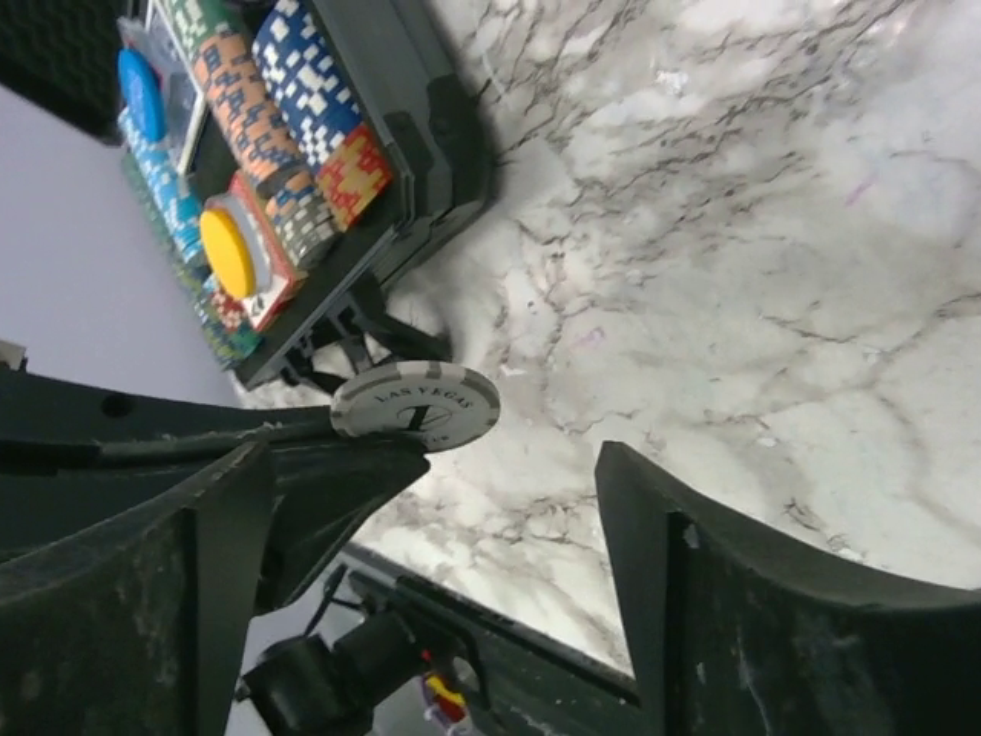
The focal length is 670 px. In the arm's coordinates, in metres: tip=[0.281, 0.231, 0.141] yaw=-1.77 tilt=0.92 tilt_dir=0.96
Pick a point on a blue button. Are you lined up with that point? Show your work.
Blue button: at (140, 85)
Where the gripper would land if lowered straight down: (742, 300)
Offset right in the picture ~ -0.316 m
Offset up in the picture ~ 0.042 m
Picture right, in the arm's axes = (cos(yaw), sin(yaw)) = (cos(-1.77), sin(-1.77)) = (-0.198, -0.980)
Picture up, in the arm's axes = (-sin(yaw), cos(yaw)) = (0.980, -0.198)
Move = offset right * picture right + offset up * picture up = -0.316 * (-0.198, -0.980) + 0.042 * (0.980, -0.198) = (0.104, 0.301) m
Target = tip + move = (0.281, 0.231) + (0.104, 0.301) = (0.385, 0.532) m
Distance to move = sqrt(0.104**2 + 0.301**2) = 0.318 m
Lined up (within 0.02 m)? 0.318 >= 0.02, so no
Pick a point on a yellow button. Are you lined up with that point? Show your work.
Yellow button: at (221, 236)
Where the gripper would land if lowered straight down: (742, 300)
Offset right in the picture ~ -0.245 m
Offset up in the picture ~ -0.026 m, ignoring height (the point only appears above the landing spot because of the viewpoint)
Picture right, in the arm's axes = (cos(yaw), sin(yaw)) = (cos(-1.77), sin(-1.77)) = (-0.198, -0.980)
Picture up, in the arm's axes = (-sin(yaw), cos(yaw)) = (0.980, -0.198)
Move = offset right * picture right + offset up * picture up = -0.245 * (-0.198, -0.980) + (-0.026) * (0.980, -0.198) = (0.023, 0.245) m
Target = tip + move = (0.281, 0.231) + (0.023, 0.245) = (0.304, 0.476) m
Distance to move = sqrt(0.023**2 + 0.245**2) = 0.246 m
Lined up (within 0.02 m)? 0.246 >= 0.02, so no
